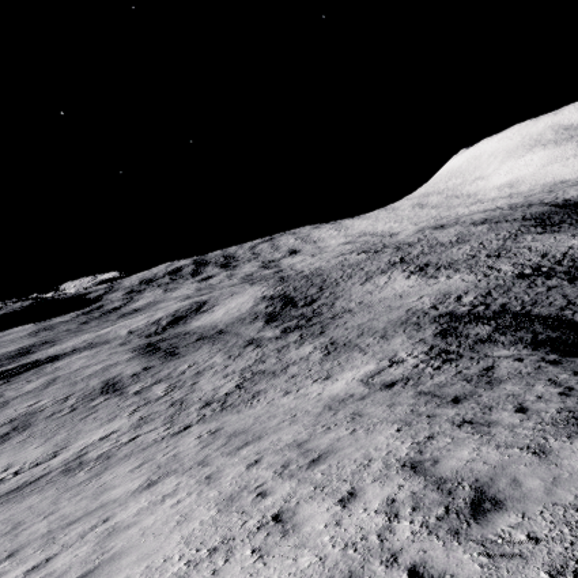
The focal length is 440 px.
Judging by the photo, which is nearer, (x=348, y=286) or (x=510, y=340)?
(x=510, y=340)

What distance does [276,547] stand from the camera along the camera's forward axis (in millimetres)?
5313

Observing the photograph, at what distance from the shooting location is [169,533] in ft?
23.5

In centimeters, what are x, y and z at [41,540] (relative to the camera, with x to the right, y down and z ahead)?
(-520, 536, 968)

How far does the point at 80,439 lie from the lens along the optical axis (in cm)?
2214

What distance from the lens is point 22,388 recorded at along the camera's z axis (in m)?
45.2

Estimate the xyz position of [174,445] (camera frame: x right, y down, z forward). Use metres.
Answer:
(-3.87, 5.43, 15.34)

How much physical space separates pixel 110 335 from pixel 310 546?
72.8 metres

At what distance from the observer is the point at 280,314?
51660 millimetres

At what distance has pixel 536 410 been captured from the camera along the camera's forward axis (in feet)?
25.5

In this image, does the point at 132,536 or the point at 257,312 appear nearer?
the point at 132,536

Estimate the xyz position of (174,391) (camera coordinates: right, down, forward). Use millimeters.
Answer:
(-7057, 6485, 28046)

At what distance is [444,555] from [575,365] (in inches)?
384

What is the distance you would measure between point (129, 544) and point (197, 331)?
157 feet

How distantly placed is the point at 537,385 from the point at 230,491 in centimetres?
731

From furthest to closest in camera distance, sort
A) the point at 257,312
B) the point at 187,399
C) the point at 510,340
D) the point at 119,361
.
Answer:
the point at 257,312 → the point at 119,361 → the point at 187,399 → the point at 510,340

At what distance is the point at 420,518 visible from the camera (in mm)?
4826

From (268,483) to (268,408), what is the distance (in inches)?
350

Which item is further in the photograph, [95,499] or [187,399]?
[187,399]

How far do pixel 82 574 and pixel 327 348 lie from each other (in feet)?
72.6

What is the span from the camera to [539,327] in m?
20.7

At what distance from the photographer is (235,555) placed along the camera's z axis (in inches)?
217

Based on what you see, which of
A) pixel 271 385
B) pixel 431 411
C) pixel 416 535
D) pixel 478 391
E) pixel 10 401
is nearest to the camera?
pixel 416 535
